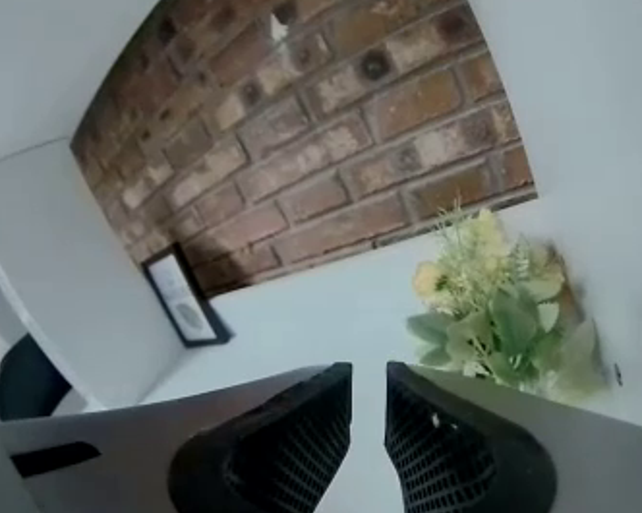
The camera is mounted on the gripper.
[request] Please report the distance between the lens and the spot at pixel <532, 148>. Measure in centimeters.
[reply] 19.6
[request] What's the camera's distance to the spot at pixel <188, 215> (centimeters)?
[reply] 55.9
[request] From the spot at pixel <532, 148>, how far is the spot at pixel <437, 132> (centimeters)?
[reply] 13.0
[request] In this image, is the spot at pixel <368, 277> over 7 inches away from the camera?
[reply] yes
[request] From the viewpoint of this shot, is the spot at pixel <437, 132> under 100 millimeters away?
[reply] no
